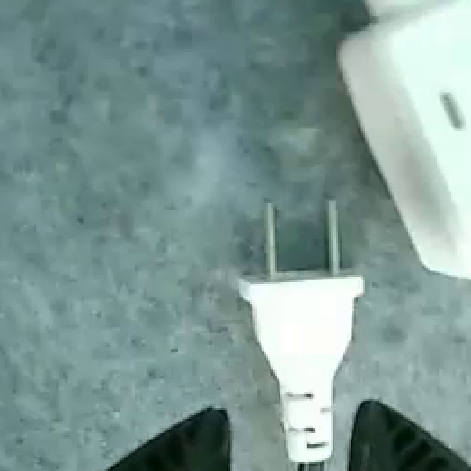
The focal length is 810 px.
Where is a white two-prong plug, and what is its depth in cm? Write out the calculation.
Pixel: (301, 308)
Edge pixels: (259, 343), (352, 316)
Span in the image = sqrt((352 - 259)^2 + (343 - 316)^2) = 97 px
Physical span ≈ 1.8 cm
Depth = focal length * physical span / span in the image = 810 * 1.8 / 97 = 15.0 cm
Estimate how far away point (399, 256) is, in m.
0.17
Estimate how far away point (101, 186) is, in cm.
15.4
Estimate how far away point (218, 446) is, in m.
0.12
